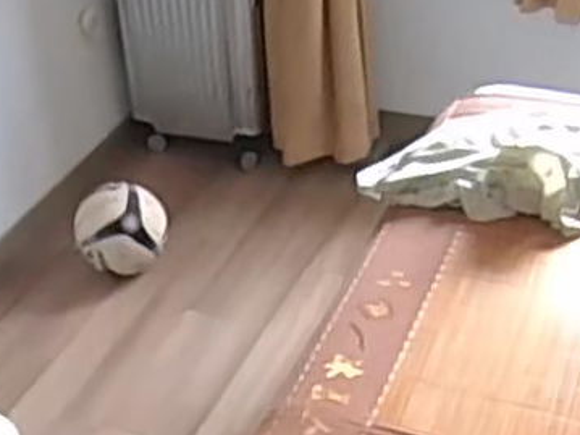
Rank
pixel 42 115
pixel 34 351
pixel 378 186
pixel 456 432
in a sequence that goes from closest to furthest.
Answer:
pixel 456 432 → pixel 378 186 → pixel 34 351 → pixel 42 115

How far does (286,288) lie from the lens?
2.418 metres

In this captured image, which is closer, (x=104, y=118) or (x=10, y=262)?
(x=10, y=262)

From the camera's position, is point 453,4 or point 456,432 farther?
point 453,4

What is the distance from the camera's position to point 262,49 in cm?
262.0

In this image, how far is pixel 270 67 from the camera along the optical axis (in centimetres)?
264.5

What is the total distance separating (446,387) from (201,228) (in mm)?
1279

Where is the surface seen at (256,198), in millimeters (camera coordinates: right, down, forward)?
(-86, -49, 2714)

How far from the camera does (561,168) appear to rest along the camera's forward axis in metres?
1.638

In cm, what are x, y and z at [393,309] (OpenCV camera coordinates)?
(14.5, 13.0, 153.0)

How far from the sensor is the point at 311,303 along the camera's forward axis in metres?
2.377

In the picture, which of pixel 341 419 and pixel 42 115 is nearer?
pixel 341 419

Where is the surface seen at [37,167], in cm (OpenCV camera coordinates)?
(-62.2, -12.4, 263.6)

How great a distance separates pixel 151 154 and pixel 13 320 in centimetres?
65.4

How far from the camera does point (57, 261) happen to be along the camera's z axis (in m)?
2.464

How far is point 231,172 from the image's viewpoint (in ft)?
9.194

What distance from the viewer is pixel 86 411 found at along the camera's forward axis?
7.174 feet

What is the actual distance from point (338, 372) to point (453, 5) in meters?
1.426

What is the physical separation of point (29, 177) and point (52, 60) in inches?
11.40

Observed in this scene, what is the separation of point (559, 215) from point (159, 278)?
106.0 centimetres

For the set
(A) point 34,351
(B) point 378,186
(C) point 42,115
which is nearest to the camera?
(B) point 378,186

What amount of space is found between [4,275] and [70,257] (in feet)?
0.519

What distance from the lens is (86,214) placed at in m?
2.369
